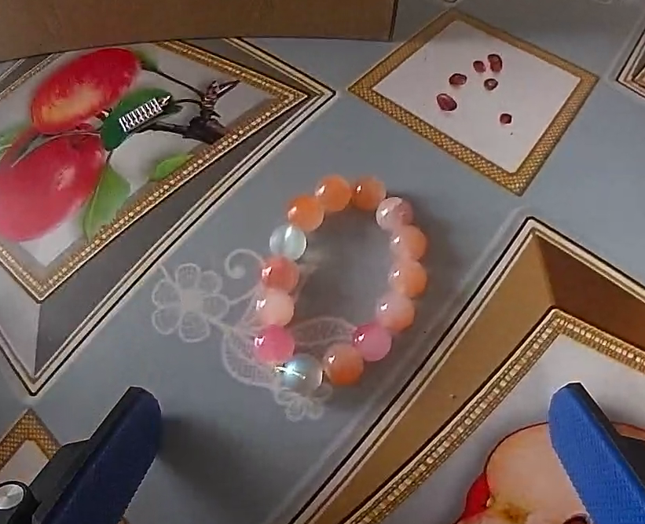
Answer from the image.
- I'd like the distance from the camera to the spot at pixel (65, 292). Reply in plain English.
- The depth of the spot at pixel (65, 292) is 5.1 inches.
- Can you estimate how far the spot at pixel (231, 90) is from the spot at pixel (519, 121)? Reply in plain English.
- The estimated distance from the spot at pixel (231, 90) to the spot at pixel (519, 121) is 3.9 inches.
- Please tell me the depth of the spot at pixel (464, 434) as seen from the camera. Reply in plain English.
- The spot at pixel (464, 434) has a depth from the camera of 4.3 inches.
- How far away does the spot at pixel (465, 460) sit from the point where this was shot? Reply in plain English.
- The camera sees the spot at pixel (465, 460) at a depth of 4.2 inches.
- Compared with the spot at pixel (445, 159), is the spot at pixel (508, 390) closer to the camera? True or false?
- true
